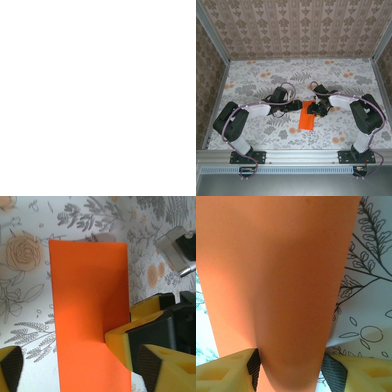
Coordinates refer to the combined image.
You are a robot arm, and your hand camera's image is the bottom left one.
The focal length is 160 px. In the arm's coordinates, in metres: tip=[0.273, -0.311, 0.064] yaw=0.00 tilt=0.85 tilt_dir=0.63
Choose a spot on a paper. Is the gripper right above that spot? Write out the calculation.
Paper: pixel (84, 306)
Going straight down, the gripper lands at: (40, 337)
Error right in the image ≈ 0.045 m
Error up in the image ≈ 0.023 m
Image right, in the arm's axes = (cos(yaw), sin(yaw)) = (cos(0.00), sin(0.00)) = (1.000, 0.000)
Image up, in the arm's axes = (-sin(yaw), cos(yaw)) = (0.000, 1.000)
Move = error right × image right + error up × image up = 0.045 × (1.000, 0.000) + 0.023 × (0.000, 1.000) = (0.045, 0.023) m
Goal = tip + move = (0.273, -0.311) + (0.045, 0.023) = (0.318, -0.288) m
Distance to move = √(0.045² + 0.023²) = 0.051 m
Lined up (within 0.02 m)? 0.051 ≥ 0.02, so no
